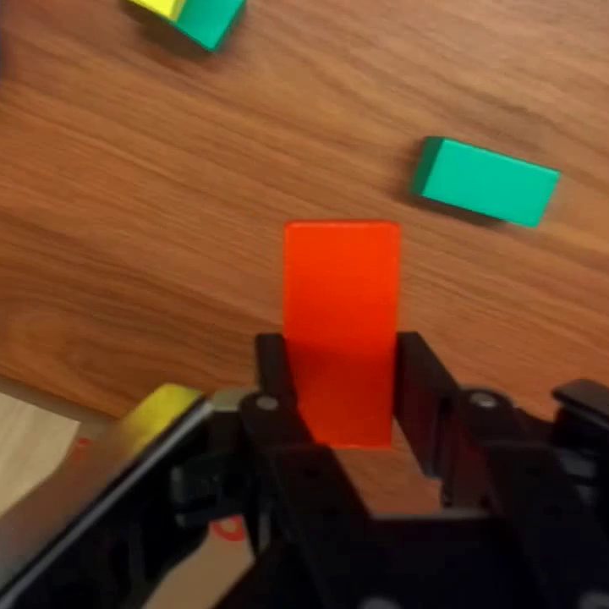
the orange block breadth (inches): 1.1
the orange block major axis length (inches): 2.3
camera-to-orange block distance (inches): 6.3
